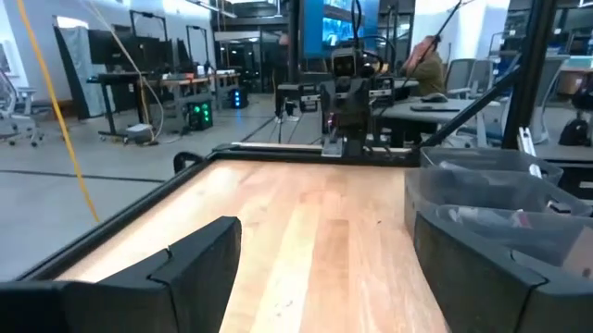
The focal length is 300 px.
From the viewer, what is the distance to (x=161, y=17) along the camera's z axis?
4879 mm

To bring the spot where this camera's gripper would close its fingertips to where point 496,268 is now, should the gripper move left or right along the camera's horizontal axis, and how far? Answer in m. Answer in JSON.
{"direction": "right", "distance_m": 0.034}

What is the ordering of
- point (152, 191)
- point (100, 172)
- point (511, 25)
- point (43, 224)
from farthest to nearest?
point (511, 25), point (100, 172), point (43, 224), point (152, 191)

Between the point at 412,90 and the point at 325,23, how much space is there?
595 millimetres

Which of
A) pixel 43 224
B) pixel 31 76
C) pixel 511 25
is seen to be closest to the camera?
pixel 43 224

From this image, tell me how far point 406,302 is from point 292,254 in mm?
151

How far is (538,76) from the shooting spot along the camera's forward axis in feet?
2.067

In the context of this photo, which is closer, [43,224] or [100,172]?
[43,224]

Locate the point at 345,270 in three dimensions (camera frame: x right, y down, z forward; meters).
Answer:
(0.057, 0.124, 0.369)

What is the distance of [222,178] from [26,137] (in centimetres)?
556.8

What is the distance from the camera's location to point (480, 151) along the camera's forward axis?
1.940ft

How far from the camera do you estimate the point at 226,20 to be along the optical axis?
17.993 feet

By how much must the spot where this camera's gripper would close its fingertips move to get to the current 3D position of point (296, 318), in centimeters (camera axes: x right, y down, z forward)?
(-1.3, 13.0, 18.9)

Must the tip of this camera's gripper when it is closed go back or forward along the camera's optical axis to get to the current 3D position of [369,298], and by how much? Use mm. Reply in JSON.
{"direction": "forward", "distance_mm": 215}

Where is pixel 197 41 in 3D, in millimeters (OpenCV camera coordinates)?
(-1809, -2298, 5327)

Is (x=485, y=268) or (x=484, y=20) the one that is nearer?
(x=485, y=268)

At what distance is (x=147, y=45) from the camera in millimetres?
4274

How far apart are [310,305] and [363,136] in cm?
50.3

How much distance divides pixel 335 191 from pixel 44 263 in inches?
17.98

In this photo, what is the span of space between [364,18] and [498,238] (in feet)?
4.743

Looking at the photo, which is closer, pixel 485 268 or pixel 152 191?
pixel 485 268

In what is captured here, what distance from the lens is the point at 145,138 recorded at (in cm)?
421.2

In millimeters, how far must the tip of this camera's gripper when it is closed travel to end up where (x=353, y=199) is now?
465

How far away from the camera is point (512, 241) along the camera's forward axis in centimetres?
34.3

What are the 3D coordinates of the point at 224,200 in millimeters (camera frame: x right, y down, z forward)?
(-139, 57, 559)

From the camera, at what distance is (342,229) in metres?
0.463

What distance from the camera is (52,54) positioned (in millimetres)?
4648
